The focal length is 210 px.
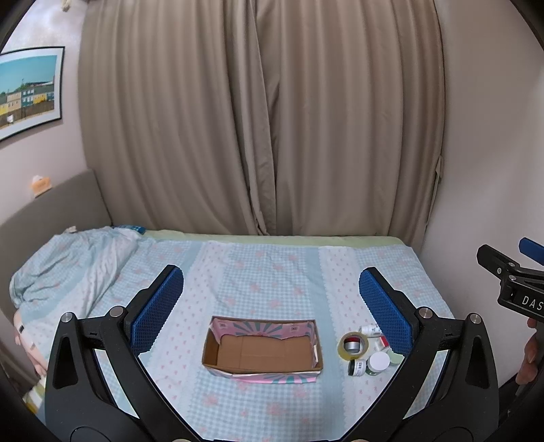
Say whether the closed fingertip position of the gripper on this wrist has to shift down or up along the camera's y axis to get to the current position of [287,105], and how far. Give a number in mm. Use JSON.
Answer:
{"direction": "up", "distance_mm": 488}

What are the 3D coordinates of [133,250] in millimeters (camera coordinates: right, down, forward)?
(-743, 220, 927)

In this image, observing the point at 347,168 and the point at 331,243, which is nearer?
the point at 347,168

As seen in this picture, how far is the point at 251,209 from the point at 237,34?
86.0cm

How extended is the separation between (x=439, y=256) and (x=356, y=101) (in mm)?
881

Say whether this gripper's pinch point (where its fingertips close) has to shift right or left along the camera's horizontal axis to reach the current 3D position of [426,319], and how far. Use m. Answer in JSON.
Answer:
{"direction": "right", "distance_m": 0.060}

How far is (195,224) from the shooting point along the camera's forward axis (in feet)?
3.735

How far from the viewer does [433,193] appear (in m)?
0.866

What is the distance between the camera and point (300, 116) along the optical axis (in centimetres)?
88.3

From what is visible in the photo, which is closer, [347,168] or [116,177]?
[347,168]

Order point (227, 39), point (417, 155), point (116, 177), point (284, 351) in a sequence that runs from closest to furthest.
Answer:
1. point (284, 351)
2. point (227, 39)
3. point (417, 155)
4. point (116, 177)

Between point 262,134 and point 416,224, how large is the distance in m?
0.964

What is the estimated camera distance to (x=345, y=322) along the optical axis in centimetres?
62.3

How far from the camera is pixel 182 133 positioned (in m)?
0.905

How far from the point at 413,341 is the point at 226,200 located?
105.8 cm

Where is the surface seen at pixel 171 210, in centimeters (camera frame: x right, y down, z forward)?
(-57.4, 0.8, 109.5)

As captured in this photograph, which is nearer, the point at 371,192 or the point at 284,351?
the point at 284,351

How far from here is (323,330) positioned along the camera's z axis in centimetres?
60.2

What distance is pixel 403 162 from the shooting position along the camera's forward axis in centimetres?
91.4

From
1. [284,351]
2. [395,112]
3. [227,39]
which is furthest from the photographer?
[395,112]

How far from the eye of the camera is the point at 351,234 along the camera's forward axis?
1.063m

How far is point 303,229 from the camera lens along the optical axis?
44.33 inches

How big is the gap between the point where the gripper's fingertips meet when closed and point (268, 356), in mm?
570

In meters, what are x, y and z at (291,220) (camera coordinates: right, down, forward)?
(0.100, 0.063, 1.137)

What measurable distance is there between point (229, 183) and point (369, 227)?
0.771m

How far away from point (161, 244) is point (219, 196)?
0.416 metres

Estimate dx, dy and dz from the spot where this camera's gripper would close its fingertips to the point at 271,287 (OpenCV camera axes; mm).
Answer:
(-7, 275, 656)
